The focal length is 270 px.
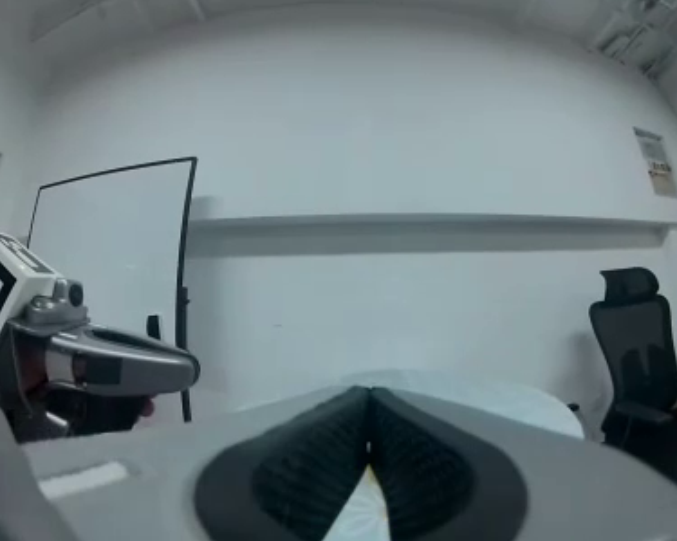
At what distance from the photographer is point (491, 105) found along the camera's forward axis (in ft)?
4.224

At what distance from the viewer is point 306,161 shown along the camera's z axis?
50.55 inches

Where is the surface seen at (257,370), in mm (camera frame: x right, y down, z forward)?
(-411, 502, 1325)

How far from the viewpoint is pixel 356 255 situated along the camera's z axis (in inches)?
53.96

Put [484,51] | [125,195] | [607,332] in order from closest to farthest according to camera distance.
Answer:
[607,332] → [125,195] → [484,51]

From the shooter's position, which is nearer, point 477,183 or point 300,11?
point 477,183

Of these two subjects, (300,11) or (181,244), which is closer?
(181,244)

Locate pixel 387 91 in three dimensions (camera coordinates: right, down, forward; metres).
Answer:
(0.255, -1.004, 1.325)

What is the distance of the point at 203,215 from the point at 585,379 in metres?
2.332

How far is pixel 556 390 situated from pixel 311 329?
4.682 feet

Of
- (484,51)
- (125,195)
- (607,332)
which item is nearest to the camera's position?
(607,332)

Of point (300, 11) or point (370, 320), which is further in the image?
point (300, 11)

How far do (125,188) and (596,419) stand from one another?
2946 mm

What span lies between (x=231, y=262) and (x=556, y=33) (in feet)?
9.919

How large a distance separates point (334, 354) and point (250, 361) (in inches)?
16.89

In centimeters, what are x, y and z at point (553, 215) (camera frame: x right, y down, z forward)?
(114.3, -28.5, 118.0)

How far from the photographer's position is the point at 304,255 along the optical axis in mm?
1385

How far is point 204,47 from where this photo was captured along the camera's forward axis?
4.791 ft

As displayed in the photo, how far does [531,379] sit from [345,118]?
174.7cm

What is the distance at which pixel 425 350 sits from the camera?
1291 mm

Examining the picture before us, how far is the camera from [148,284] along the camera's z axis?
3.495 feet

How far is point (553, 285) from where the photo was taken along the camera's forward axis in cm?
128.7

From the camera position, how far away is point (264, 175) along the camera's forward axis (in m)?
1.286
